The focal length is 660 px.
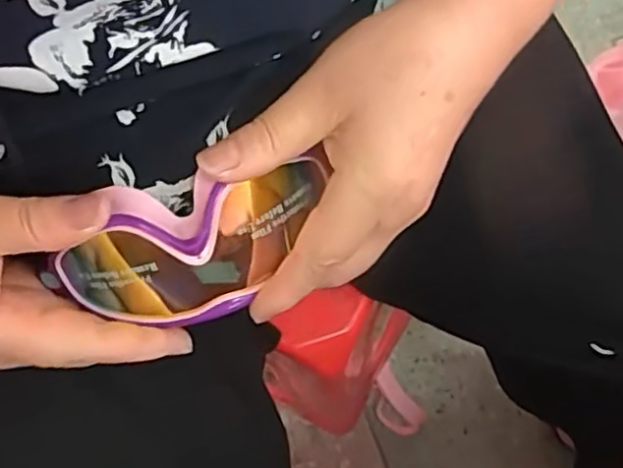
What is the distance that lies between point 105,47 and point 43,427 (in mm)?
219

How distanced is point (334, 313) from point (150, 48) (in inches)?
11.08

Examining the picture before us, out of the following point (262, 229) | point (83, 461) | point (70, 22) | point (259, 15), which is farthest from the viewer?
point (83, 461)

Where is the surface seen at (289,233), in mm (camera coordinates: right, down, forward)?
(-10, 0, 303)

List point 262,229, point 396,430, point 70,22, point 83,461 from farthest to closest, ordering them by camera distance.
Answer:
1. point 396,430
2. point 83,461
3. point 262,229
4. point 70,22

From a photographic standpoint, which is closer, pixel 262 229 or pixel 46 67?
pixel 46 67

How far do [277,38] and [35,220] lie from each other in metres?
0.118

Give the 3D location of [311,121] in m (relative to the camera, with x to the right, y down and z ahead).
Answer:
(0.000, -0.043, 0.254)

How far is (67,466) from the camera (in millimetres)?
353

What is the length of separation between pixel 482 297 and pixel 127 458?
280mm

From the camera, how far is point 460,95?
254 millimetres

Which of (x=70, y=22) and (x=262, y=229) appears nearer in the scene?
(x=70, y=22)

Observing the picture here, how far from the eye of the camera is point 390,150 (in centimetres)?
24.4

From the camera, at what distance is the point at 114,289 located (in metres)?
0.298

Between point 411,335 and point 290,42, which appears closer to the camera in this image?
point 290,42

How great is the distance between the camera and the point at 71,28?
22.7 cm

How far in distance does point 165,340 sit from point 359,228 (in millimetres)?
101

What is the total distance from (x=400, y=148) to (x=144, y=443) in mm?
226

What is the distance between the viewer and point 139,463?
0.359 m

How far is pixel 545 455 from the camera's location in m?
0.893

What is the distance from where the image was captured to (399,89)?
0.242 metres

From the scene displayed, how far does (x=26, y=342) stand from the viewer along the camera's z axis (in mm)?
259

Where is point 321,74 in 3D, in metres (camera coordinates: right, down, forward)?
(0.004, -0.061, 0.253)
